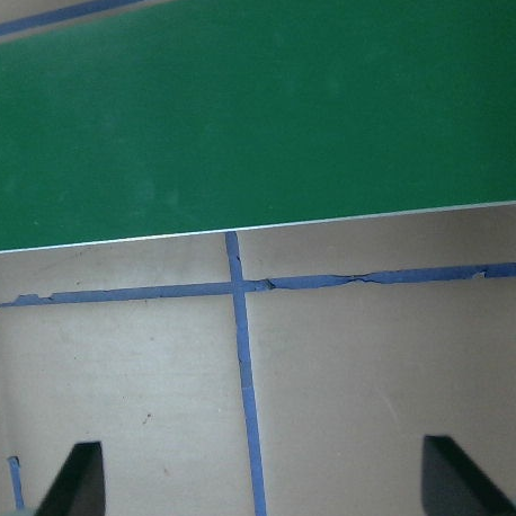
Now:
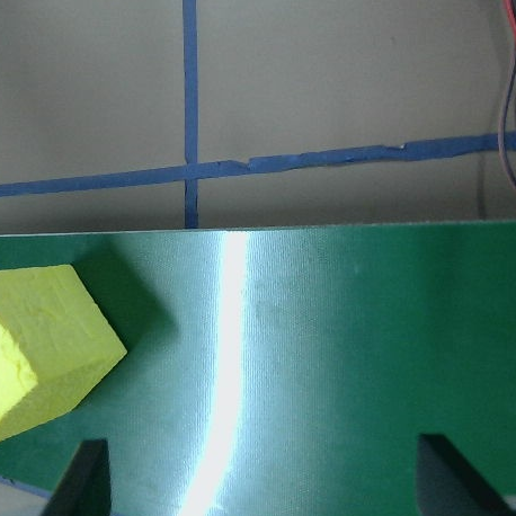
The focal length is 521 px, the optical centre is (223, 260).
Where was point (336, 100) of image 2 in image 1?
out of view
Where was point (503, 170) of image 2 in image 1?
out of view
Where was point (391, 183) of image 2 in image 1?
out of view
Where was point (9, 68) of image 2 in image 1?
out of view
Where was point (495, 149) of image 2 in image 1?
out of view
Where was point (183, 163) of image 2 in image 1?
out of view
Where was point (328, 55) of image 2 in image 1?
out of view
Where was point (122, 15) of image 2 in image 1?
out of view
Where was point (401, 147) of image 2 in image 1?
out of view
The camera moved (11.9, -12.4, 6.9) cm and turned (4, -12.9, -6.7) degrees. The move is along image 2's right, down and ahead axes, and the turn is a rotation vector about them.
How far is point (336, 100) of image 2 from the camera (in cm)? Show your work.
Match in image 1: out of view, so can't triangulate
Depth ~ 28.7 cm
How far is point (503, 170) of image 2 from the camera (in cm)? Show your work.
Match in image 1: out of view, so can't triangulate
Depth ~ 24.7 cm
